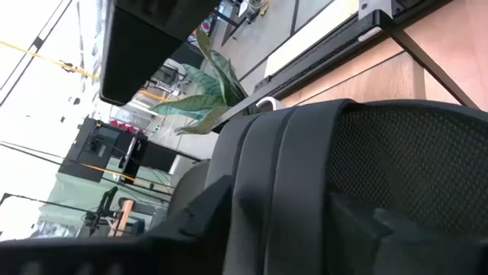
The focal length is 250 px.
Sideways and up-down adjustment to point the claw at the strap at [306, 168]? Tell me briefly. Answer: Roughly 1.1 cm right and 1.6 cm up.
